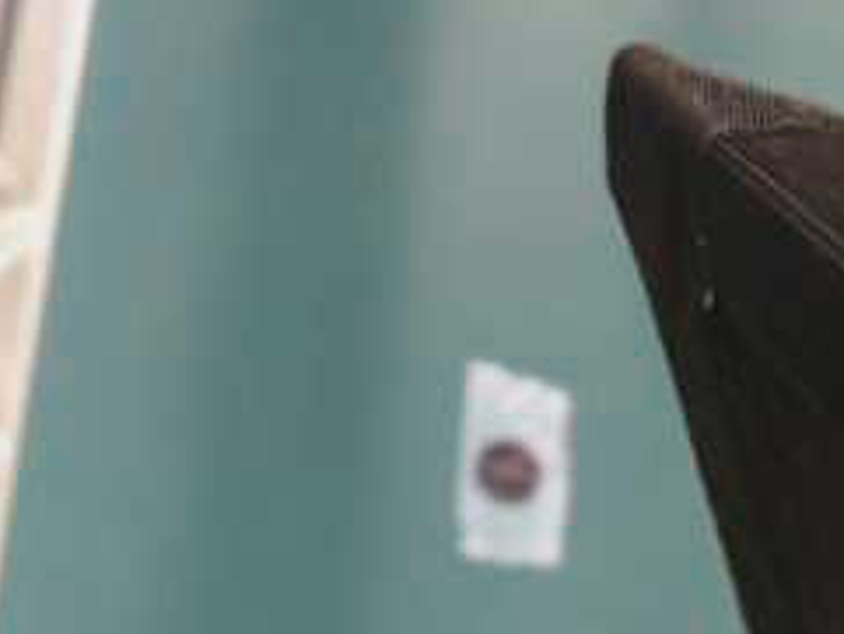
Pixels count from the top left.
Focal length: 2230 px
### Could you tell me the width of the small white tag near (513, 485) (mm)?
17 mm

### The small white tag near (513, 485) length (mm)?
29 mm

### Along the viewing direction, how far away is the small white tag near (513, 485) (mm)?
354 mm

